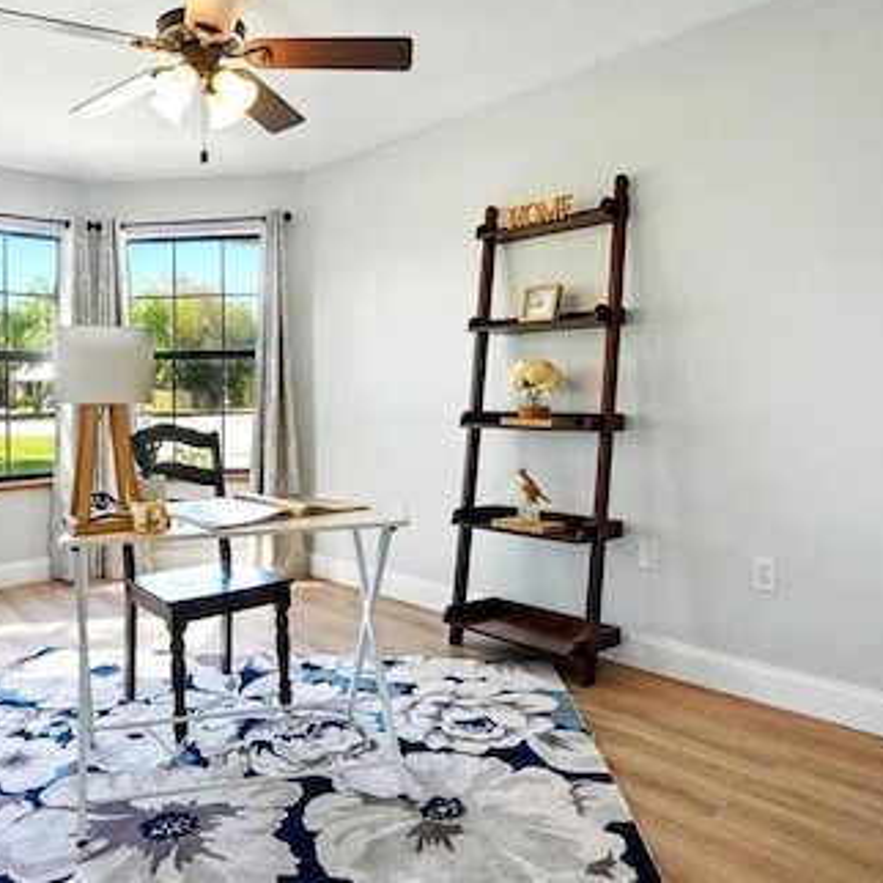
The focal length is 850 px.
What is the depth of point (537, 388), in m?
3.588
